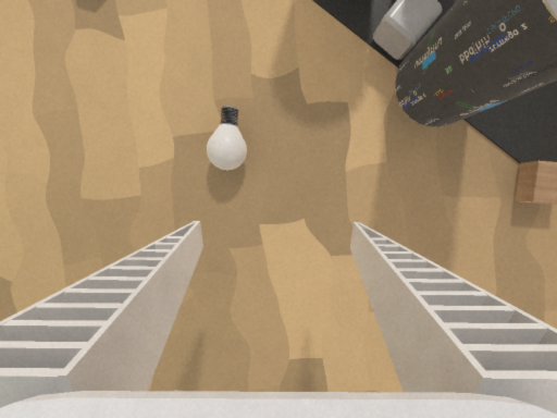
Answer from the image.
From the camera's viewpoint, the farther of the bulb near <227, 142> and the can near <479, 59> is the bulb.
distance from the plug near <406, 25> to the bulb near <227, 142> is roughly 14.9 cm
The depth of the block near <537, 183> is 20.0 cm.
